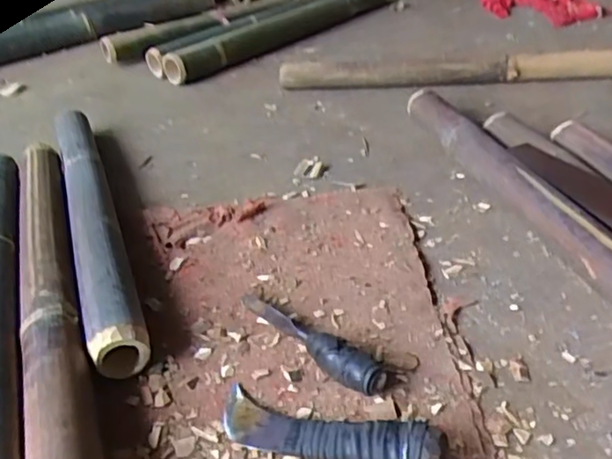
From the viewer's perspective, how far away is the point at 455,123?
91.1 centimetres

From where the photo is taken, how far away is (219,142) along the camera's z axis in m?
1.076

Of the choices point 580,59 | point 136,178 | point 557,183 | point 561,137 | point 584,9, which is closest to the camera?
point 557,183

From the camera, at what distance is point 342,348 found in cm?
58.2

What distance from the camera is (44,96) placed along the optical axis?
1309 mm

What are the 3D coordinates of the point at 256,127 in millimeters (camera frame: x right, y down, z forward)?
(-89, -182, 1112)

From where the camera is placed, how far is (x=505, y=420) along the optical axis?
21.81 inches

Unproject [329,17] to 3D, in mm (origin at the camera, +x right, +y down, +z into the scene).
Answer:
(57, -519, 1517)

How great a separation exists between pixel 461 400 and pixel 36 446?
367mm

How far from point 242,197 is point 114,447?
424 mm

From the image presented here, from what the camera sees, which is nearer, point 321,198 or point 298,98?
point 321,198

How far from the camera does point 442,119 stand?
0.954 meters

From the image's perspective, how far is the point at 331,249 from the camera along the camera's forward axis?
0.771m

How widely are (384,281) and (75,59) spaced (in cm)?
104.4

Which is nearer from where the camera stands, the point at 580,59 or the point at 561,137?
the point at 561,137

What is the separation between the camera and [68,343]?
0.590 m

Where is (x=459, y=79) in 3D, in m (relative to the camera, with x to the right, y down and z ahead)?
(0.279, -0.273, 1.127)

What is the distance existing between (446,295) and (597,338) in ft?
0.516

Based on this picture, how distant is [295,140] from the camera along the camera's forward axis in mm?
1040

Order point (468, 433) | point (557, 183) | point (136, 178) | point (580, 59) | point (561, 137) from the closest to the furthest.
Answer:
1. point (468, 433)
2. point (557, 183)
3. point (561, 137)
4. point (136, 178)
5. point (580, 59)

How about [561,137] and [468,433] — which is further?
[561,137]

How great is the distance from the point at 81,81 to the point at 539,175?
100.9 centimetres

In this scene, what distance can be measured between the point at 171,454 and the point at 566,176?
0.558m
